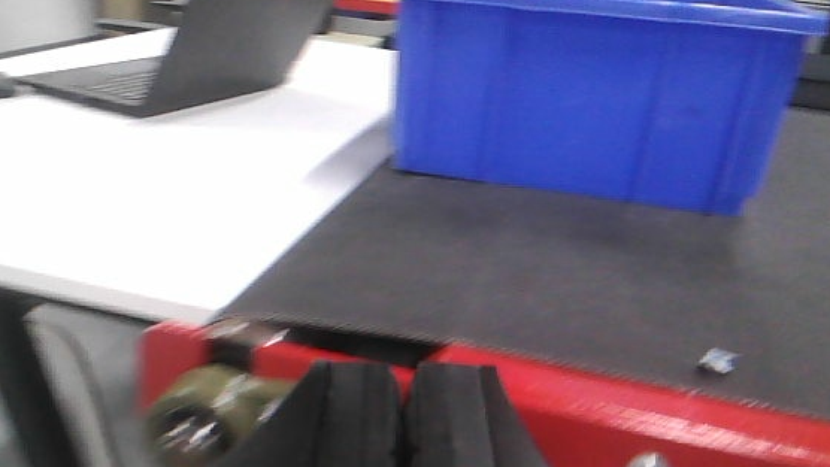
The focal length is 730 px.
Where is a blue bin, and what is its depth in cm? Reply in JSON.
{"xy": [599, 78], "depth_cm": 61.8}
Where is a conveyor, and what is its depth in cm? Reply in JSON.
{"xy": [570, 281], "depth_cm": 50.9}
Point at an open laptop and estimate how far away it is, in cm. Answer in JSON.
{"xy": [212, 36], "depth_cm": 85.5}
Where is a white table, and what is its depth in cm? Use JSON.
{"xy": [106, 197], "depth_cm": 63.8}
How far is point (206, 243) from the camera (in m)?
0.56
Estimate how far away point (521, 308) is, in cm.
46.6
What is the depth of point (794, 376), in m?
0.41
